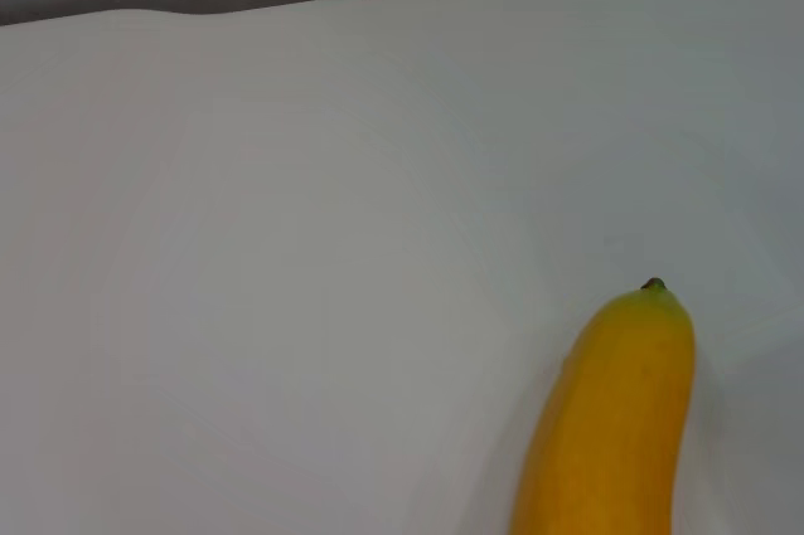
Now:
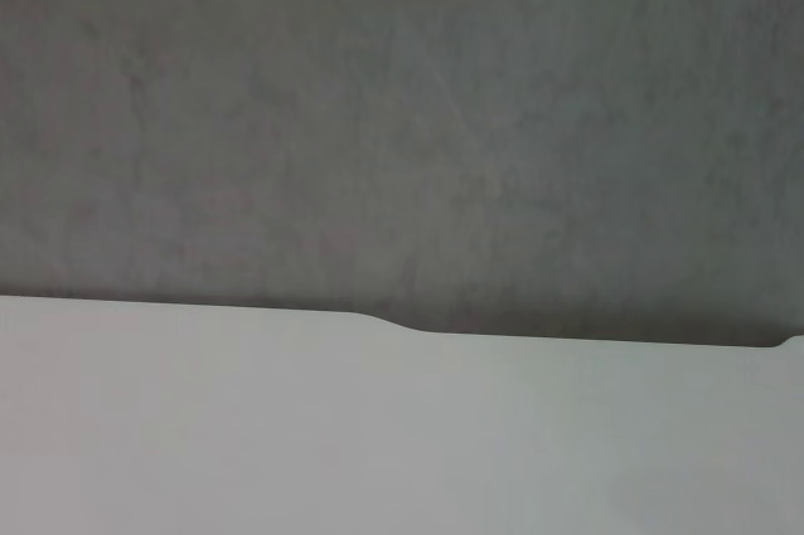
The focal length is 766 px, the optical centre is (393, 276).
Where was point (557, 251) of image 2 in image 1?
out of view
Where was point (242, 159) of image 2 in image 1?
out of view
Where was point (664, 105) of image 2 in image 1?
out of view
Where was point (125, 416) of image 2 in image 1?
out of view
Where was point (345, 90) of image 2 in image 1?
out of view
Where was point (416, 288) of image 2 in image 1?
out of view
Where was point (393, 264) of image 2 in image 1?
out of view
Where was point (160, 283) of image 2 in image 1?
out of view
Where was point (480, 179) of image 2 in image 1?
out of view
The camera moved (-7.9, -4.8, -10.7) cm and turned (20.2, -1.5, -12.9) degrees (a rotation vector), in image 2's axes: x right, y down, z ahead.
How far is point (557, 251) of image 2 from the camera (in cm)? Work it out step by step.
In image 1: out of view, so can't triangulate
Depth by eye ≈ 53.6 cm
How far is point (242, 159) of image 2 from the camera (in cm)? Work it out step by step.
In image 1: out of view, so can't triangulate
Depth by eye ≈ 46.9 cm
